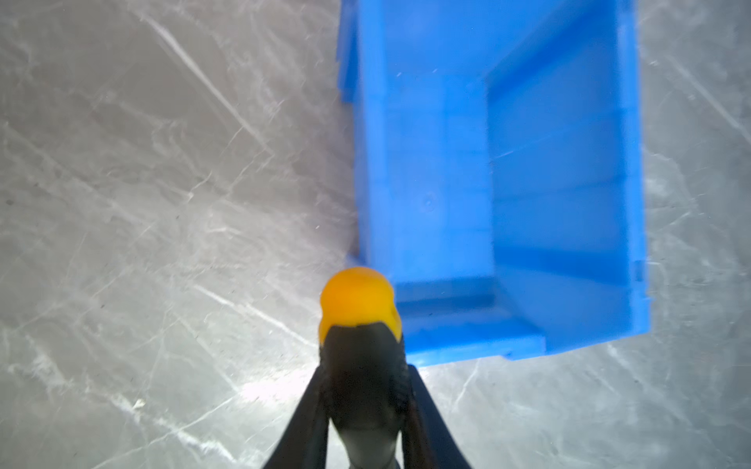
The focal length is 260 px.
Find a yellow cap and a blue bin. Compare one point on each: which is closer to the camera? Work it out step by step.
Yellow cap: at (356, 282), depth ≈ 7.5 cm
Blue bin: at (491, 92), depth ≈ 24.8 cm
Comparison: 7.5 < 24.8
Answer: yellow cap
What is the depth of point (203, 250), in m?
0.21
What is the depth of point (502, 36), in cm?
19.9
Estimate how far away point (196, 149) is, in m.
0.21
